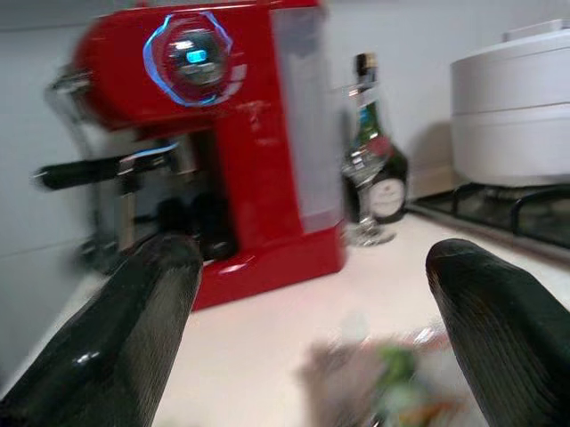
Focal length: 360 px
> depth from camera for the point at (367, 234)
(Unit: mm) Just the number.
481
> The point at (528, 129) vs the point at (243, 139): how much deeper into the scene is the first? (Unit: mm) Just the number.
72
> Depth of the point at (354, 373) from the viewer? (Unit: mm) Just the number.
190
